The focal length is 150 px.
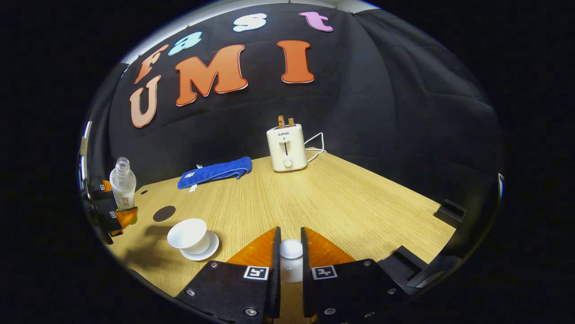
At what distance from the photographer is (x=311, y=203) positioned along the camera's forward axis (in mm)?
300

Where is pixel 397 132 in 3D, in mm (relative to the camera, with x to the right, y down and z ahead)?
(534, -183, 539)

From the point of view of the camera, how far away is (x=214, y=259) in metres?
0.160

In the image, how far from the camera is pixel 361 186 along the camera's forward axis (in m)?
0.325

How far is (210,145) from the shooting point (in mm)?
647

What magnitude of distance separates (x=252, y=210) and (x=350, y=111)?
2.298 ft

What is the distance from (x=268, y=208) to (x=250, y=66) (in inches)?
27.23

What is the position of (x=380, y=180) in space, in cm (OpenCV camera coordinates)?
(24.8, 4.5, 32.9)

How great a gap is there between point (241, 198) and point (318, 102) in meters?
0.639

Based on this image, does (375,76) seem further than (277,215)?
Yes

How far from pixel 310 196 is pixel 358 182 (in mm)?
142

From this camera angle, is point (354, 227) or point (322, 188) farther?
point (322, 188)

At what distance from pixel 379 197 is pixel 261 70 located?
0.734 m

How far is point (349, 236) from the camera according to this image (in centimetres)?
18.6

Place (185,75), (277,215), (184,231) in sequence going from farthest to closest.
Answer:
1. (185,75)
2. (277,215)
3. (184,231)

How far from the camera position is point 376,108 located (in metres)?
0.568

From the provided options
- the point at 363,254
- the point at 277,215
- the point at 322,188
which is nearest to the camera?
the point at 363,254

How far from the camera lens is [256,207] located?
31.9 cm

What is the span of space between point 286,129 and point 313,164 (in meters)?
0.189

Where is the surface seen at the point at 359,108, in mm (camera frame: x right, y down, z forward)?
(368, -339, 628)

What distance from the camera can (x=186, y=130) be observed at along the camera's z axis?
0.572m

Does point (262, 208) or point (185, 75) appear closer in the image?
point (262, 208)

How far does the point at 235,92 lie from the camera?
564mm
